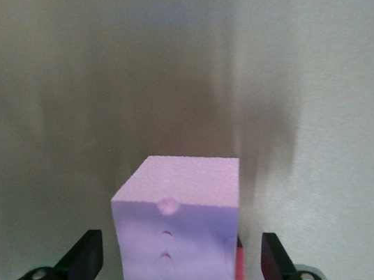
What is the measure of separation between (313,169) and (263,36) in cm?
8.5

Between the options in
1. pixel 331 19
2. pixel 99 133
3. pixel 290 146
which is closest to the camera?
pixel 331 19

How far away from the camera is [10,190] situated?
21.1 centimetres

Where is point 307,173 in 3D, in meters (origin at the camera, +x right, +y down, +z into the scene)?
(0.075, 0.021, 0.164)

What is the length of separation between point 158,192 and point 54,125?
0.101m

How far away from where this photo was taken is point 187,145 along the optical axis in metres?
0.174

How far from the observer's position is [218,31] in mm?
151

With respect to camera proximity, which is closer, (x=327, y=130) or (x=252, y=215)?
(x=327, y=130)

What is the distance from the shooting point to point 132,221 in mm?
128

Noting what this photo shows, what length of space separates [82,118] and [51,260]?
0.421ft

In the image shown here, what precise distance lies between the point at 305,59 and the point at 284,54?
12 millimetres

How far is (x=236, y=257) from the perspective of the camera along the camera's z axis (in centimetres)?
17.7

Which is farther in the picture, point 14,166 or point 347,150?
point 14,166

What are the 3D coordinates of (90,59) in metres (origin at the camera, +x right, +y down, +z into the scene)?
(-0.060, -0.050, 0.170)

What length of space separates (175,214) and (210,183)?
0.027 meters

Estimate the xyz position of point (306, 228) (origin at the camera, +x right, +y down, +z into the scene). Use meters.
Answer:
(0.079, 0.059, 0.174)

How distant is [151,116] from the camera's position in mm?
173

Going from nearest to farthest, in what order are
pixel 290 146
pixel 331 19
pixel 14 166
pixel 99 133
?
pixel 331 19 < pixel 290 146 < pixel 99 133 < pixel 14 166

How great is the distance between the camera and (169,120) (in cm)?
17.1

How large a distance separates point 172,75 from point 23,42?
9.8cm

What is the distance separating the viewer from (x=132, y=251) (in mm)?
133

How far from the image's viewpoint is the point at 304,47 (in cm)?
14.5

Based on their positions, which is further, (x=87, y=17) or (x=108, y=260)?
(x=108, y=260)
